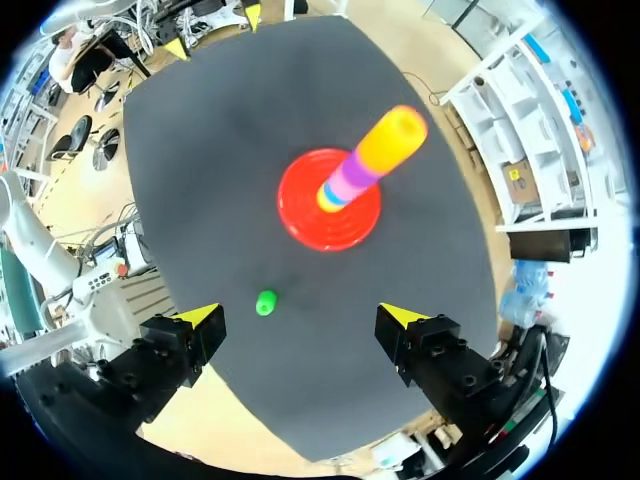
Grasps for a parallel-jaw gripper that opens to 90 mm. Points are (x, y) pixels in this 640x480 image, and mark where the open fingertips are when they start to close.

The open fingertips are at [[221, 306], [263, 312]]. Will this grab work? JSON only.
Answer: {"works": false, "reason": "finger_hits_object"}

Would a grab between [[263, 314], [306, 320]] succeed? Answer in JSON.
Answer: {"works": false, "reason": "slips"}

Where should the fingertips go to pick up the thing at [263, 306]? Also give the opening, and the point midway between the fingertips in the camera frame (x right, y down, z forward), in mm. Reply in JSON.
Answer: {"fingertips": [[253, 295], [281, 306]], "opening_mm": 47, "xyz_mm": [-63, 105, 312]}

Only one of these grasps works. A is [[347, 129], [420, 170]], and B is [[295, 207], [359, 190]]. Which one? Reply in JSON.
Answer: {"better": "A", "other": "finger_hits_object"}

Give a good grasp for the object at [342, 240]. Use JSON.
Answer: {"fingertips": [[355, 125], [410, 176]]}

